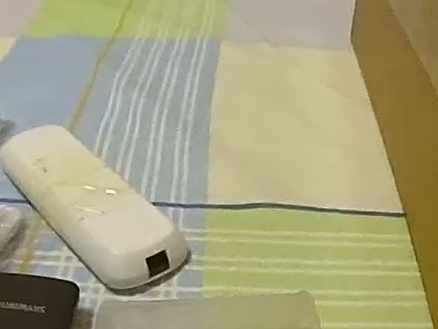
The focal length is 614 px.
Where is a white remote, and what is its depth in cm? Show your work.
Location: (93, 214)
Edge pixels: (60, 238), (121, 177)
Size in the image = √((121 − 60)² + (238 − 177)²) = 86 px
Physical size ≈ 3.8 cm
Distance from the camera = focal length × physical size ÷ size in the image = 614 × 3.8 ÷ 86 = 27.1 cm
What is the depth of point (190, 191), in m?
0.288
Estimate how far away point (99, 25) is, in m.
0.425
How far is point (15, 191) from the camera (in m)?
0.285
